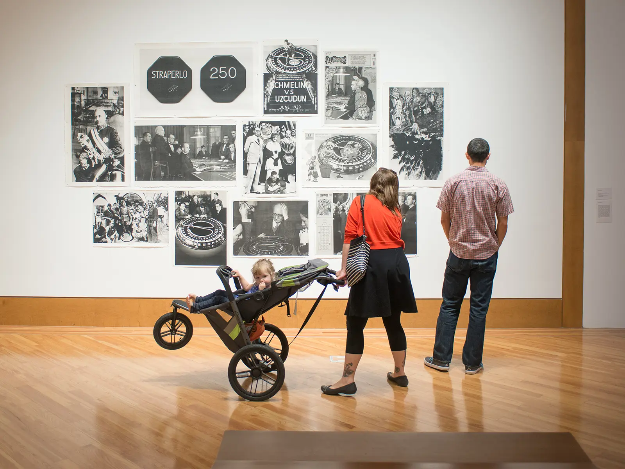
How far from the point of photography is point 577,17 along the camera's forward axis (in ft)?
17.9

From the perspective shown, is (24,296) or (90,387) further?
(24,296)

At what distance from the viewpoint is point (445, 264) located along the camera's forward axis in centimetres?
558

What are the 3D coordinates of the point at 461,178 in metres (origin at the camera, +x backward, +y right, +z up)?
(-4.08, 1.20, 0.45)

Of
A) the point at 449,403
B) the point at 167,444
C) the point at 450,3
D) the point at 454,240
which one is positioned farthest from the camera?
the point at 450,3

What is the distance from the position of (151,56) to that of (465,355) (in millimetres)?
4419

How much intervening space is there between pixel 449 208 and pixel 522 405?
158cm

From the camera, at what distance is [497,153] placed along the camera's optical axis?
550 cm

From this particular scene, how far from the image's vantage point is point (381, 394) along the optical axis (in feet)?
11.9

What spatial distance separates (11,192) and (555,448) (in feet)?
18.9

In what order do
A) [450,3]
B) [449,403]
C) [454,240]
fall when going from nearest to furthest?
[449,403] → [454,240] → [450,3]

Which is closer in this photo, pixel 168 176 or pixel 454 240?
pixel 454 240

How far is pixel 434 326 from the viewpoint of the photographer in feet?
18.2

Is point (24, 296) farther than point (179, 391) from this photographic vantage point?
Yes

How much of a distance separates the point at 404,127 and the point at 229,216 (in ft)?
7.01

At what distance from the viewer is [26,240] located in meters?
5.67

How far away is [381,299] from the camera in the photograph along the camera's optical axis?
347 cm

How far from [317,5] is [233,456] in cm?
462

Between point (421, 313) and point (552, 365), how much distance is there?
1536 mm

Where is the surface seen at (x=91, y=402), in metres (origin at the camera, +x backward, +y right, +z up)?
(-3.46, -1.51, -1.15)

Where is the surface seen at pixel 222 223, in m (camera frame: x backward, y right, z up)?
(-5.56, -0.99, 0.12)

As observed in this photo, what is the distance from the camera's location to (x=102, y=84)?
18.3 ft

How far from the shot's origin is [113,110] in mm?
5574
